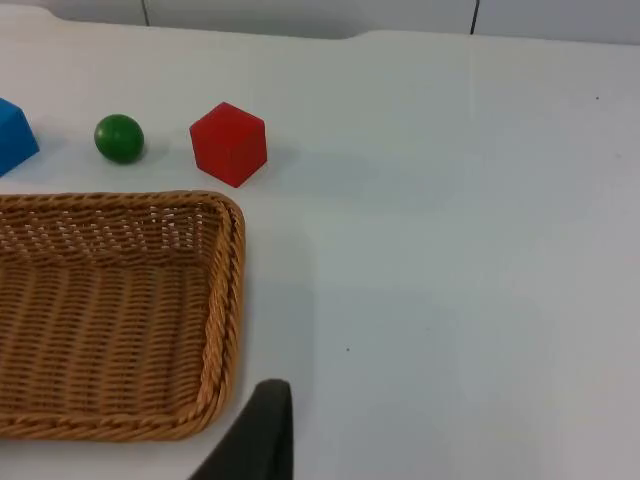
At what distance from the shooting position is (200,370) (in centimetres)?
41.8

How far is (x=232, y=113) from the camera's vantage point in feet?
1.80

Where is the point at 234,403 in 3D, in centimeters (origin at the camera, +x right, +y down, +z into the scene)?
(-5.7, 9.9, 41.4)

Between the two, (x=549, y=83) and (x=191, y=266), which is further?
(x=549, y=83)

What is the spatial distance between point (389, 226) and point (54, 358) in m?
0.28

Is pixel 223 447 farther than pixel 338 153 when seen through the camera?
No

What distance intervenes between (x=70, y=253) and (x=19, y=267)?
1.69 inches

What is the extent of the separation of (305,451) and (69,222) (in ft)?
0.80

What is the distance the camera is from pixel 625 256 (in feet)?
1.63

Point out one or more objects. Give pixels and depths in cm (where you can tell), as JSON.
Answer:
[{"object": "red cube", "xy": [228, 143], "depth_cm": 52.2}, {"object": "green ball", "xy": [118, 138], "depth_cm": 55.1}, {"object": "blue cube", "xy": [12, 136]}, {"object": "basket", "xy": [225, 301], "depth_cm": 40.2}]

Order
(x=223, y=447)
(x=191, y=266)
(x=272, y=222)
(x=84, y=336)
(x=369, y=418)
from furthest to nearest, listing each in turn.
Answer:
(x=272, y=222)
(x=191, y=266)
(x=84, y=336)
(x=369, y=418)
(x=223, y=447)

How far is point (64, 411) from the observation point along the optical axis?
15.68 inches

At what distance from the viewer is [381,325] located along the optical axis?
0.45 meters

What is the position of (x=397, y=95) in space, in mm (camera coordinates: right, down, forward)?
(83, -171, 646)

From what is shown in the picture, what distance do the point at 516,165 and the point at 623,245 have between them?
0.12 meters

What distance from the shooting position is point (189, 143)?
595 mm

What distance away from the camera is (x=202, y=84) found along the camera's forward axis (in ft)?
2.17

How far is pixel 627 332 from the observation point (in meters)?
0.45
